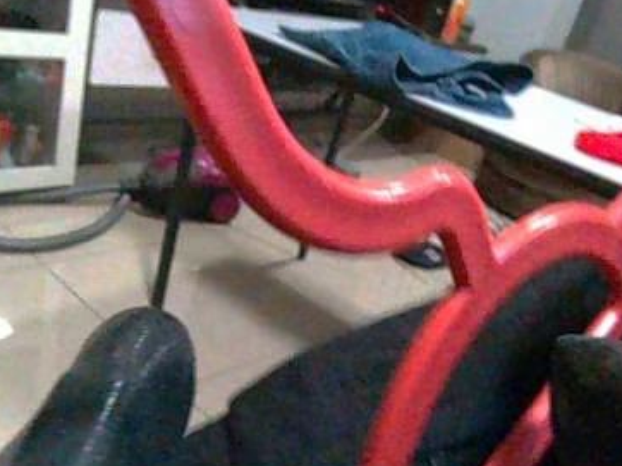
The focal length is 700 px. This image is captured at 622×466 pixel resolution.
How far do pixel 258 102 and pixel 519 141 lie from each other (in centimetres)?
102.8

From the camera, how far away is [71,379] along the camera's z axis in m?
0.077

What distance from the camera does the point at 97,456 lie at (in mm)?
65

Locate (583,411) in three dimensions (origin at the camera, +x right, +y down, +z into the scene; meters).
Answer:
(0.035, 0.023, 0.086)

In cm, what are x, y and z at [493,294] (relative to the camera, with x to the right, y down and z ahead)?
(2.8, 1.0, 10.6)

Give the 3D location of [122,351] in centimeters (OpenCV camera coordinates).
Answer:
(-2.2, 1.4, 8.2)

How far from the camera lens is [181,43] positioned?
0.225ft

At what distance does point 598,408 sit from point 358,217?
0.037 metres

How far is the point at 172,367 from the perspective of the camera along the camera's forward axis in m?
0.088

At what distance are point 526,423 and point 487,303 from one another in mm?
31

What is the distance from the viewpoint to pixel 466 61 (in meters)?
1.177

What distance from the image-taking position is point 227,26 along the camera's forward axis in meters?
0.071

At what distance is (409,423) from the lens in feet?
0.333

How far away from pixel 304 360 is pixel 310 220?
7.0cm

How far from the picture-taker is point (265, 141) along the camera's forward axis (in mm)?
73

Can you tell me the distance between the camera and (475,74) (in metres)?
1.160

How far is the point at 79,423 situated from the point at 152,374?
14mm

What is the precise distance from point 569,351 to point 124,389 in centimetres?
5.9
